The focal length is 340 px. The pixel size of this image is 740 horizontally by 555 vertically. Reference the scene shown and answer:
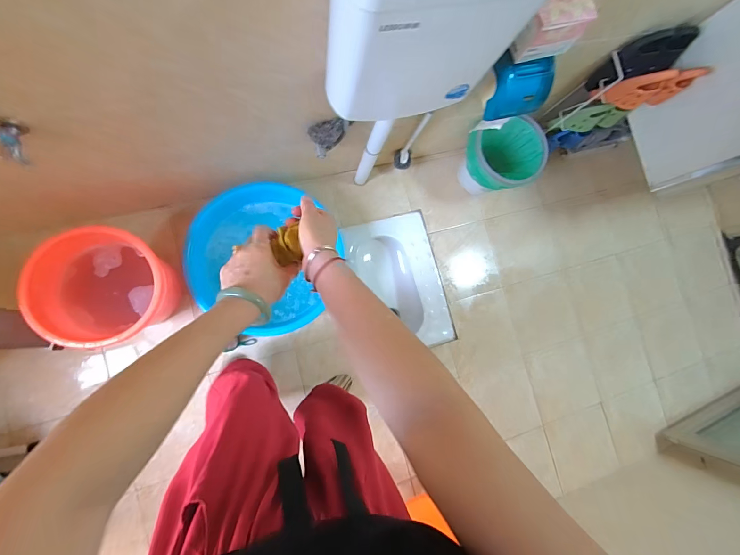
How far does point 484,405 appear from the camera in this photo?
1.392 meters

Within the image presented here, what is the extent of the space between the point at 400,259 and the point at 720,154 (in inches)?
41.75

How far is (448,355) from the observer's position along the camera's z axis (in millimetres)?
1389

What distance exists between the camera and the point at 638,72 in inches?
38.53

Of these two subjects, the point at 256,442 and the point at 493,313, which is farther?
the point at 493,313

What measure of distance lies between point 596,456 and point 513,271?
847 mm

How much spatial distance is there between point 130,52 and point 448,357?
4.277ft

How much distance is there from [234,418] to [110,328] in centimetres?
66.4

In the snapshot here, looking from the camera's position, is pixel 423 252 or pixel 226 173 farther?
pixel 423 252

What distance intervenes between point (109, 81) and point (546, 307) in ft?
5.191

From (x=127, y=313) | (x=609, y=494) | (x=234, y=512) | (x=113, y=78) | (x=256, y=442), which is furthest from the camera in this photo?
(x=609, y=494)

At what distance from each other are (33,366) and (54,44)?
1.015 metres

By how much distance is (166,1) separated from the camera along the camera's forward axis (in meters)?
0.504

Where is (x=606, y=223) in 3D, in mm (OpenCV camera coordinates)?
(1141, -262, 1632)

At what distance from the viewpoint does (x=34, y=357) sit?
42.20 inches

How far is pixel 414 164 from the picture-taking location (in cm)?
137.4

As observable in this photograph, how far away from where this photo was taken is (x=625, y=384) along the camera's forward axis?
1.502 meters

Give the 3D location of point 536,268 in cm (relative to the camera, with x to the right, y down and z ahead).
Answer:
(71.8, -4.0, 146.0)

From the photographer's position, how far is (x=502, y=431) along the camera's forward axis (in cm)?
140.3

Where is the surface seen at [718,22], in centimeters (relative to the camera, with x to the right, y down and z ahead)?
(94.4, -69.0, 91.7)

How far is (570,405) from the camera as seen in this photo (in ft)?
4.727

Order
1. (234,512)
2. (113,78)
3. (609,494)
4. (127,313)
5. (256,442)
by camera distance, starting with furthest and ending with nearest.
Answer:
(609,494) → (127,313) → (113,78) → (256,442) → (234,512)
